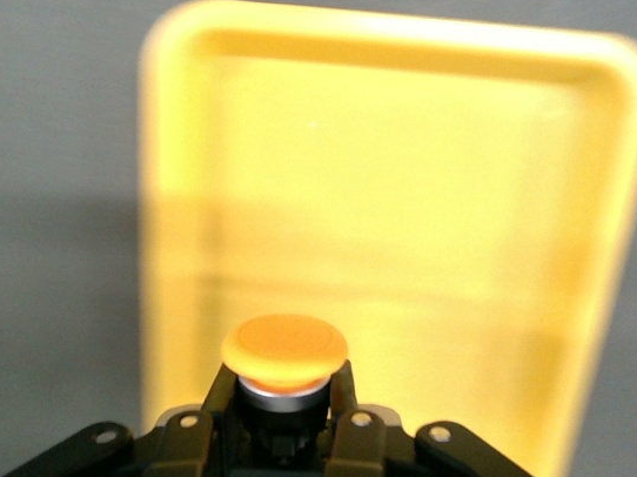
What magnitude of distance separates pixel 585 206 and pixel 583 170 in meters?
0.020

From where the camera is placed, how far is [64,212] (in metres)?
0.281

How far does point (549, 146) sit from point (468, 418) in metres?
0.189

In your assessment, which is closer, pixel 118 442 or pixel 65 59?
pixel 118 442

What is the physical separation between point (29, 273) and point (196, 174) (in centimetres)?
13.5

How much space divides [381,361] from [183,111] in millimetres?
200

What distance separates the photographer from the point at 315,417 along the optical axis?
5.29 inches

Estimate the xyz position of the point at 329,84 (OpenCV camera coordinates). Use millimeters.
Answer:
(6, -89, 259)

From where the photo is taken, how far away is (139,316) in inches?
11.84

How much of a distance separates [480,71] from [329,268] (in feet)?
0.470

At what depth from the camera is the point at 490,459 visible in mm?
102

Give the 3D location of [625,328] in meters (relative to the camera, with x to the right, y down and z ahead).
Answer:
(0.202, 0.059, 0.303)

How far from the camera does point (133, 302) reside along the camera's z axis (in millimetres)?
298

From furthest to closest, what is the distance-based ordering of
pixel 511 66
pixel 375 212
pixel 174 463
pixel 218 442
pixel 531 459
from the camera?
pixel 531 459
pixel 375 212
pixel 511 66
pixel 218 442
pixel 174 463

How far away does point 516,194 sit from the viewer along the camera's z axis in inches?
10.85

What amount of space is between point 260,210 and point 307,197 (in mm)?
30

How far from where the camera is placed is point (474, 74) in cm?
25.5

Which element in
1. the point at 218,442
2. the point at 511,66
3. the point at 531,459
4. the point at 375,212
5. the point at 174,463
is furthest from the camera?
the point at 531,459

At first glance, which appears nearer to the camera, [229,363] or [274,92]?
[229,363]

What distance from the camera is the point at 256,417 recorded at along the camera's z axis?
13.4 cm

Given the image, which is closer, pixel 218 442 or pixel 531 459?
pixel 218 442

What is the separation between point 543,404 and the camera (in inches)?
11.40

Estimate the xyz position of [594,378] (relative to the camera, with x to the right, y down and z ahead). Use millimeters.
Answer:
(187, 95, 313)
